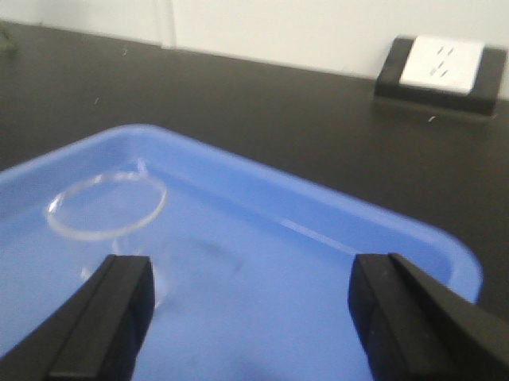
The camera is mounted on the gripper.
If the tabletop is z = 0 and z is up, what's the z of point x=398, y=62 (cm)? 4.2 centimetres
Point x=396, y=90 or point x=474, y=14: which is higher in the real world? Point x=474, y=14
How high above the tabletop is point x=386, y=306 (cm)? 12.5 centimetres
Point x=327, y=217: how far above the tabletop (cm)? 2.2 centimetres
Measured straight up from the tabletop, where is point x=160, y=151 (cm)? 2.0 centimetres
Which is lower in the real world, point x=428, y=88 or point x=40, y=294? Point x=40, y=294
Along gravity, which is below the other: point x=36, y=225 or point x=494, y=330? Point x=36, y=225
